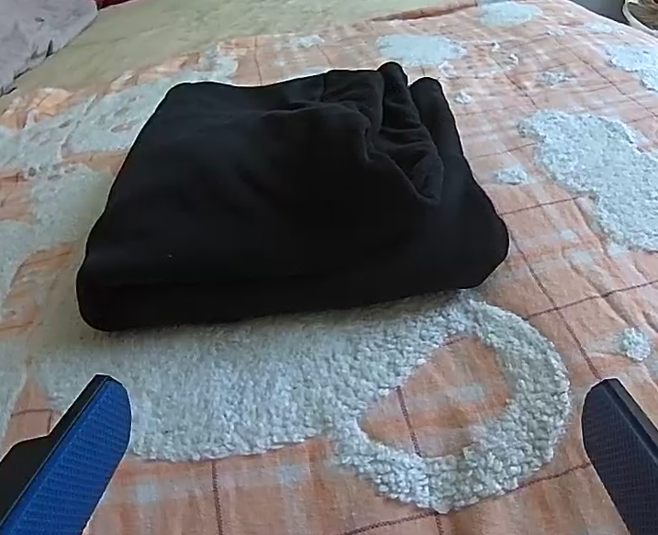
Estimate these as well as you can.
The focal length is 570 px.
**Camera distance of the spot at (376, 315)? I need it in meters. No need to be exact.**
About 0.28 meters

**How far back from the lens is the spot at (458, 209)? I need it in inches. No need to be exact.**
About 11 inches

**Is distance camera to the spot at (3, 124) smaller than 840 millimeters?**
Yes

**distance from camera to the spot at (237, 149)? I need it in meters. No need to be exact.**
About 0.31 meters

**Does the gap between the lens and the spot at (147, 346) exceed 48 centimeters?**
No

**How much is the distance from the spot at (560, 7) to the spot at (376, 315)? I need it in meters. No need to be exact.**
About 0.65 meters

